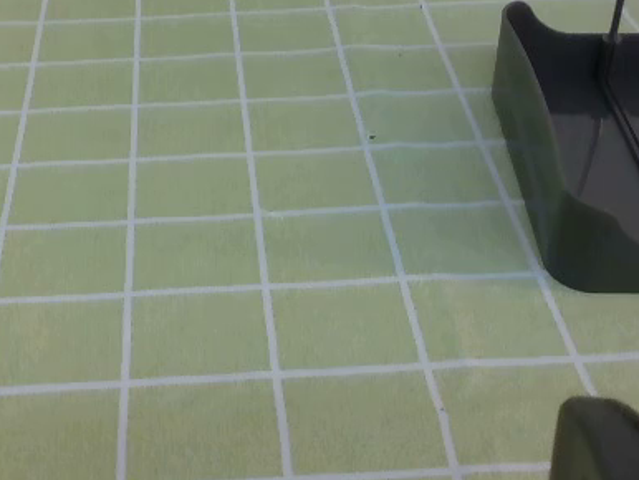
the spot at (42, 158) depth estimate - 41.0 centimetres
the spot at (105, 184) → the spot at (300, 403) length - 13.7 centimetres
camera-to-spot at (517, 174) distance - 40.9 centimetres
